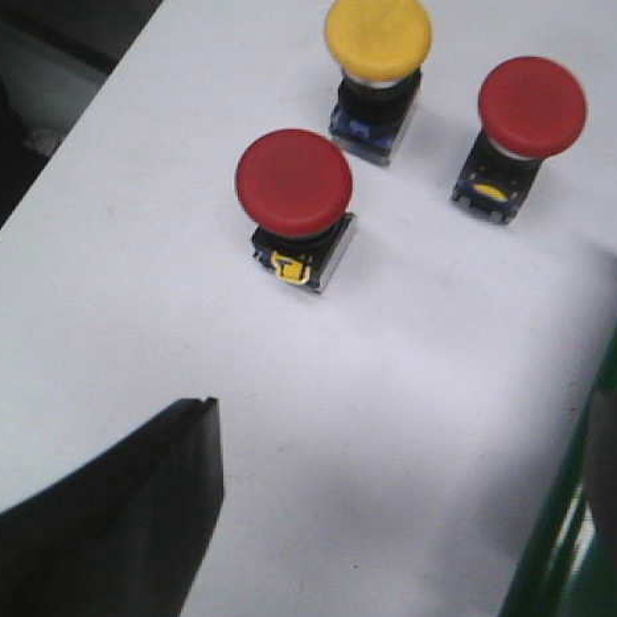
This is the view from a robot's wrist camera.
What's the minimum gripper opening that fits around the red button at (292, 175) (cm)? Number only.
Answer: 3.7
